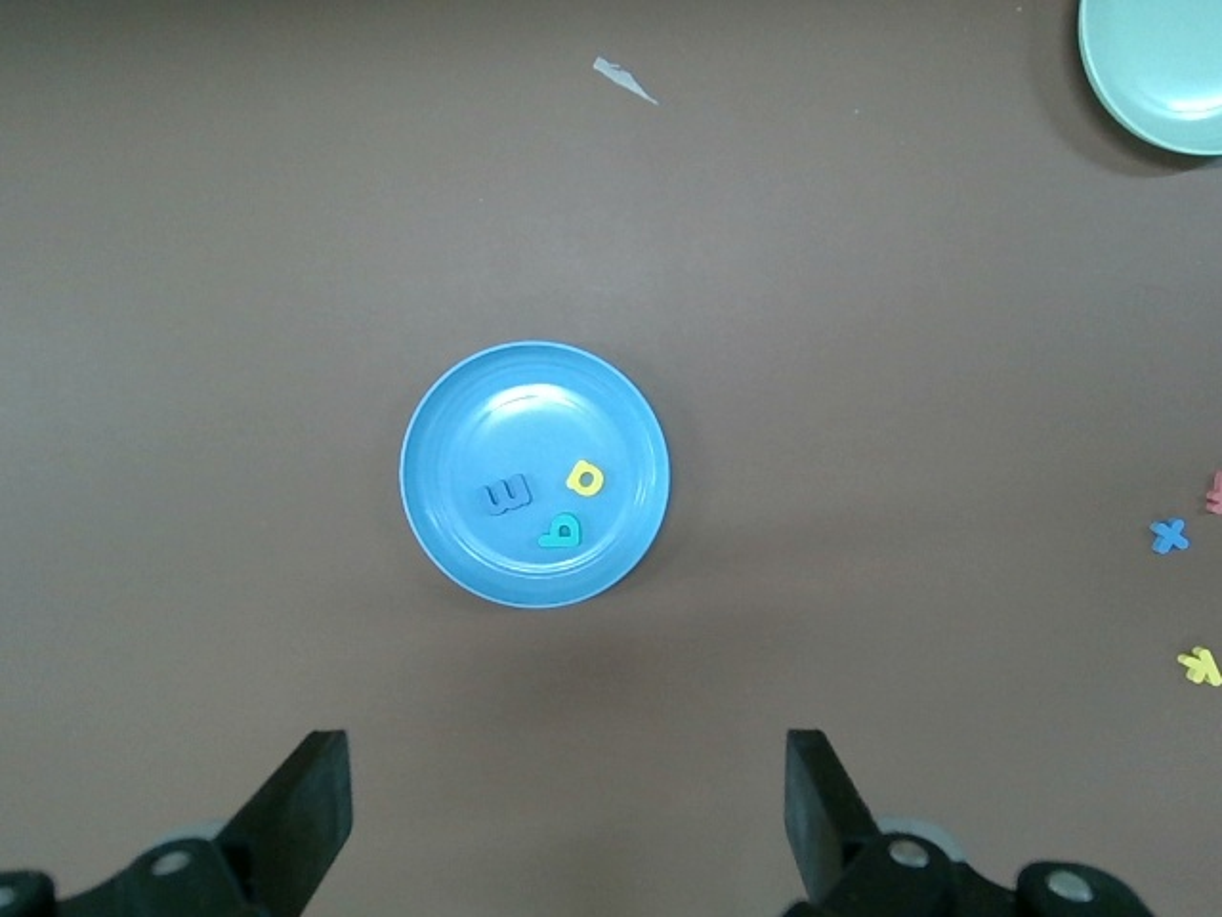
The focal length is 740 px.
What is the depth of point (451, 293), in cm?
55.3
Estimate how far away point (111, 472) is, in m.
0.563
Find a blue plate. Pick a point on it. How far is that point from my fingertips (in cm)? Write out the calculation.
Where the fingertips would meet: at (570, 746), depth ≈ 16.4 cm
Blue plate: at (497, 411), depth ≈ 55.7 cm
Ahead = object depth − fingertip depth = 55.7 − 16.4 = 39.3 cm
Right of the fingertips ≈ -8.0 cm
Down from the fingertips ≈ -10.4 cm
Distance = √(ahead² + right² + down²) = √(39.3² + (-8.0)² + (-10.4)²) = 41.4 cm
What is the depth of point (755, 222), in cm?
55.1
